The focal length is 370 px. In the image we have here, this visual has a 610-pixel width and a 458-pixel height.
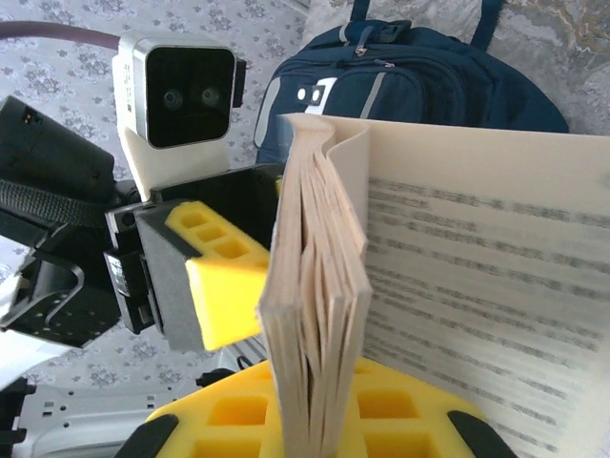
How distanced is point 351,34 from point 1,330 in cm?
45.3

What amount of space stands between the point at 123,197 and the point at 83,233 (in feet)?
0.09

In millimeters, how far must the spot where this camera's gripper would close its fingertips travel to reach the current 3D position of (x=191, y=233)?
63

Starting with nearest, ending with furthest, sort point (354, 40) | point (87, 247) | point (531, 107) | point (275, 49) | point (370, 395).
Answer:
point (370, 395)
point (87, 247)
point (531, 107)
point (354, 40)
point (275, 49)

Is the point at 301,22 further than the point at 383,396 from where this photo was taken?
Yes

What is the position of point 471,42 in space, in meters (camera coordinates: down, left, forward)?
(-0.205, -0.181, 0.406)

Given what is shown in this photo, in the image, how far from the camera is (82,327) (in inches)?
8.31

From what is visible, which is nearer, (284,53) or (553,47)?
(553,47)

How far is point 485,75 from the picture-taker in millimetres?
317

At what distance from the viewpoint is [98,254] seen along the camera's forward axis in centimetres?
19.1

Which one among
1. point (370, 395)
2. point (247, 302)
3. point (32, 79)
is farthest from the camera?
point (32, 79)

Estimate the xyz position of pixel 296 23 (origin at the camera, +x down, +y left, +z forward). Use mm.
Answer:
(-464, 23, 836)

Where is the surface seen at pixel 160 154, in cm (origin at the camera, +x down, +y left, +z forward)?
(-2.8, 5.5, 14.0)

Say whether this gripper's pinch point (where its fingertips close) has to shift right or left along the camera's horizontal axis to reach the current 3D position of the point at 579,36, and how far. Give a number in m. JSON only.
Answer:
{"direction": "right", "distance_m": 0.231}

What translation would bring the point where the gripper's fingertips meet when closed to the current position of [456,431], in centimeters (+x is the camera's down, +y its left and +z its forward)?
(-0.4, -2.2, -3.7)

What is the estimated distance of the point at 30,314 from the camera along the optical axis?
0.643 ft

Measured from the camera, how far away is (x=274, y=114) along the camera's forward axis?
21.51 inches

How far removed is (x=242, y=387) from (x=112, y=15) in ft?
2.58

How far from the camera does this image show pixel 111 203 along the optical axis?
0.20 meters

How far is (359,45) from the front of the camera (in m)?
0.42

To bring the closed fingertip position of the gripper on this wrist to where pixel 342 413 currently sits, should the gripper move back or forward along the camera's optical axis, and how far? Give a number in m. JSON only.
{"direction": "back", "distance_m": 0.035}

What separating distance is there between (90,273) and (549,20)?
1.391ft

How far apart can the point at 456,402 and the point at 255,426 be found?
0.116ft

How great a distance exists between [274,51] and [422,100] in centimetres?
58.9

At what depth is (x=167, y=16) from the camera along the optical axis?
27.59 inches

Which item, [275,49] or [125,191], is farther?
[275,49]

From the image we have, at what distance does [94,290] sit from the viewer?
19.4 cm
